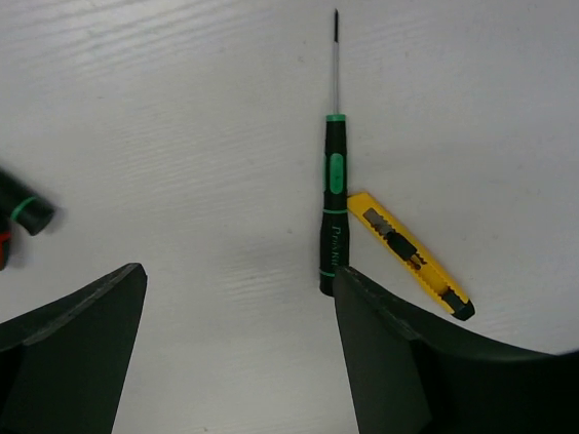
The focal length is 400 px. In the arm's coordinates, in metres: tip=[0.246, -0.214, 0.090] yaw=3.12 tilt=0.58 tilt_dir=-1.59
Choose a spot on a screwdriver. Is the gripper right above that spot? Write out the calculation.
Screwdriver: at (335, 234)
Where the gripper would land: (243, 216)
Error right in the picture ≈ 0.050 m
Error up in the picture ≈ -0.006 m
Picture right, in the arm's axes = (cos(yaw), sin(yaw)) = (cos(3.12), sin(3.12)) = (-1.000, 0.022)
Picture up, in the arm's axes = (-sin(yaw), cos(yaw)) = (-0.022, -1.000)
Move = error right × picture right + error up × picture up = 0.050 × (-1.000, 0.022) + (-0.006) × (-0.022, -1.000) = (-0.050, 0.007) m
Target = tip + move = (0.246, -0.214) + (-0.050, 0.007) = (0.196, -0.207) m
Distance to move = √((-0.050)² + 0.007²) = 0.050 m
Lined up (within 0.02 m)? 0.050 ≥ 0.02, so no
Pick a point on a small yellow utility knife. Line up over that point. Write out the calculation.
Small yellow utility knife: at (378, 221)
Where the gripper would land: (243, 216)
Error right in the picture ≈ 0.074 m
Error up in the picture ≈ 0.000 m
Picture right, in the arm's axes = (cos(yaw), sin(yaw)) = (cos(3.12), sin(3.12)) = (-1.000, 0.022)
Picture up, in the arm's axes = (-sin(yaw), cos(yaw)) = (-0.022, -1.000)
Move = error right × picture right + error up × picture up = 0.074 × (-1.000, 0.022) + 0.000 × (-0.022, -1.000) = (-0.074, 0.002) m
Target = tip + move = (0.246, -0.214) + (-0.074, 0.002) = (0.172, -0.212) m
Distance to move = √((-0.074)² + 0.002²) = 0.074 m
Lined up already (within 0.02 m)? 0.074 ≥ 0.02, so no
